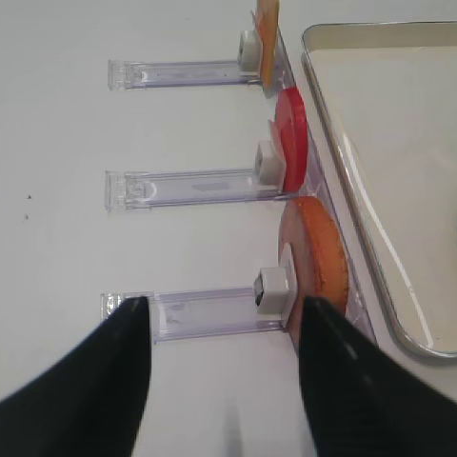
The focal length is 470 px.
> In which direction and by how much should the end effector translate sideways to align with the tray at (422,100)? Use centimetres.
20 centimetres to the right.
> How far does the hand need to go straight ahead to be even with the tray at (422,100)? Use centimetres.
37 centimetres.
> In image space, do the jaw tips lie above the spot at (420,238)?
No.
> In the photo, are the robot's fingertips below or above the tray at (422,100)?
Below.
